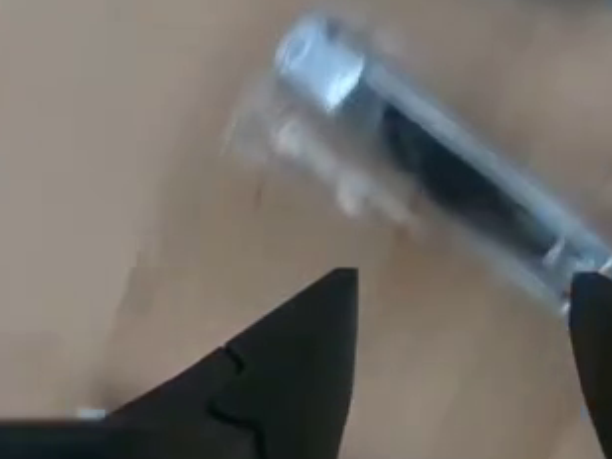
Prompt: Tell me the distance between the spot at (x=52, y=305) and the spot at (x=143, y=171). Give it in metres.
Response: 0.034 metres

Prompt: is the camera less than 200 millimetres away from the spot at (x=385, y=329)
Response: yes

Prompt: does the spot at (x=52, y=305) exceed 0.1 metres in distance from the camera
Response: yes

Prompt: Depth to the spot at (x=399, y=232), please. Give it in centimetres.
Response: 12.6 centimetres

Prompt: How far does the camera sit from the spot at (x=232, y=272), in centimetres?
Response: 13.3 centimetres

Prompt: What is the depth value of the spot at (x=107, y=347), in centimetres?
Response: 14.1 centimetres

